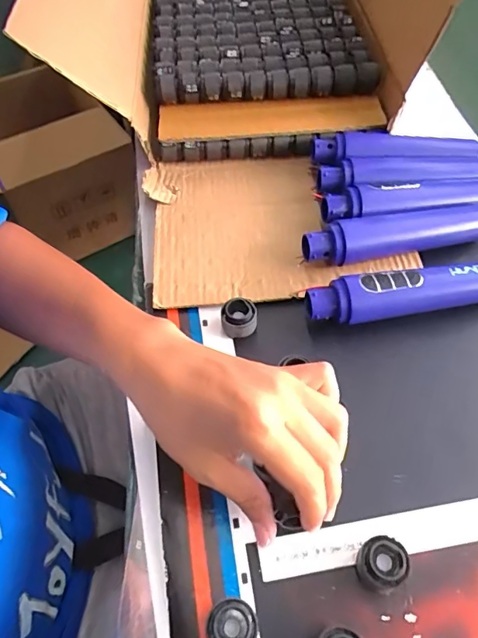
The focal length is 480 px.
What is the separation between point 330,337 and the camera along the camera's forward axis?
1.333ft

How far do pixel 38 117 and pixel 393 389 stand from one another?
1.308 m

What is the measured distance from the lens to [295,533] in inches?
12.32

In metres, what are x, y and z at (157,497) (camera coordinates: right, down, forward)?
(-0.056, 0.122, 0.327)

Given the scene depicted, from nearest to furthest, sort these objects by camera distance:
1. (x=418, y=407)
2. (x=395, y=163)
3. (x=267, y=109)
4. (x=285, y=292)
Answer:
(x=418, y=407) → (x=285, y=292) → (x=395, y=163) → (x=267, y=109)

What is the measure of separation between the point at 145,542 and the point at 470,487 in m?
0.221

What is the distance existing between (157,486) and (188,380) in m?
0.101

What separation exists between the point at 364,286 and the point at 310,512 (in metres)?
0.185

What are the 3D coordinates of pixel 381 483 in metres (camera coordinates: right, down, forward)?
(0.099, 0.114, 0.331)

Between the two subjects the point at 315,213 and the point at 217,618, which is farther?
the point at 315,213

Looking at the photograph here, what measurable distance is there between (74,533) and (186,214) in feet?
1.039

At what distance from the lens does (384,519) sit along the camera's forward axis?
31.6cm

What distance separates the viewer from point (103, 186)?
52.13 inches

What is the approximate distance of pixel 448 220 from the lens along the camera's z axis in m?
0.431

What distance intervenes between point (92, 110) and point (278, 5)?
80.2 centimetres

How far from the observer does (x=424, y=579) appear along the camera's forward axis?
0.973 feet

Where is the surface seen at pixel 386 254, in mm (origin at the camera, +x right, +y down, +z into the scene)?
(131, -58, 427)

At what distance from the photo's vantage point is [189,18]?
598 millimetres

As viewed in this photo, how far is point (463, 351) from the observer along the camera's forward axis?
38.5 cm

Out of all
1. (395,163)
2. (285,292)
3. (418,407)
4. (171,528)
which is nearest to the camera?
(171,528)

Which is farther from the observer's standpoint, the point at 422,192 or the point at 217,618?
the point at 422,192

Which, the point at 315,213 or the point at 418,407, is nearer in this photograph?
the point at 418,407

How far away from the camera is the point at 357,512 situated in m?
0.320
